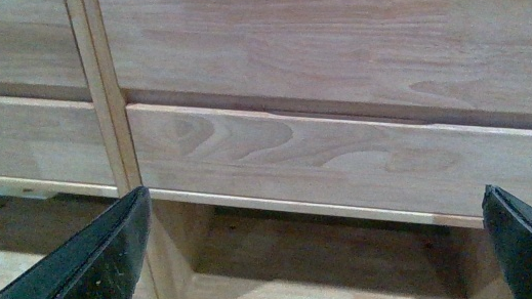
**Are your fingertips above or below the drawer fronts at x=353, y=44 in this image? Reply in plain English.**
In the image, the fingertips are below the drawer fronts at x=353, y=44.

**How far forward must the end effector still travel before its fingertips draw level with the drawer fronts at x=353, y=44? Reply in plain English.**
Looking down the gripper's axis, the fingertips are behind the drawer fronts at x=353, y=44 by 32.5 centimeters.

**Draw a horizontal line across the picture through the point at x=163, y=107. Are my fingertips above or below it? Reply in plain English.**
The fingertips appear below the point at x=163, y=107 in the picture.

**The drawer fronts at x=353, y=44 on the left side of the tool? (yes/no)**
no

